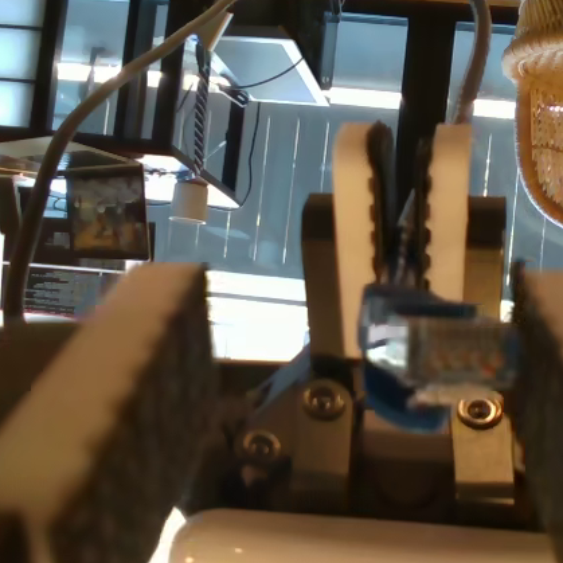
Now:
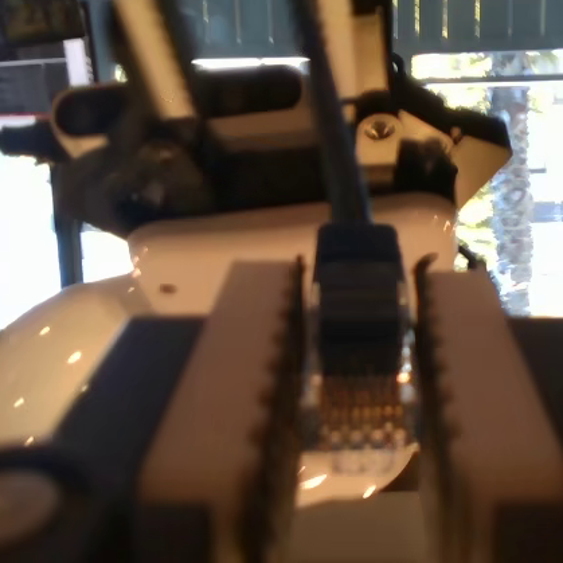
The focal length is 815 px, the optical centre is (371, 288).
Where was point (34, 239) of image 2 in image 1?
hidden
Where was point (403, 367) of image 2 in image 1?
moved
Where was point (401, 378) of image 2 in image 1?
moved
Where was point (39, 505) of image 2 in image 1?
on the gripper
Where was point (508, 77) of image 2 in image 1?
hidden
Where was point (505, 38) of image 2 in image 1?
hidden
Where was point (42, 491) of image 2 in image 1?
on the gripper
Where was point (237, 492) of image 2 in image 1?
on the gripper
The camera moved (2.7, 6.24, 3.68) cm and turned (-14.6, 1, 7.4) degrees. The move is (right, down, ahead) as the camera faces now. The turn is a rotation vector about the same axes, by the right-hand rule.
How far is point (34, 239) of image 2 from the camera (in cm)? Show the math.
Same point in image 1: hidden, so can't triangulate
Depth ≈ 251.8 cm
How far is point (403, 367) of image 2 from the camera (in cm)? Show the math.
Same point in image 1: it moved, so can't triangulate
Depth ≈ 10.1 cm
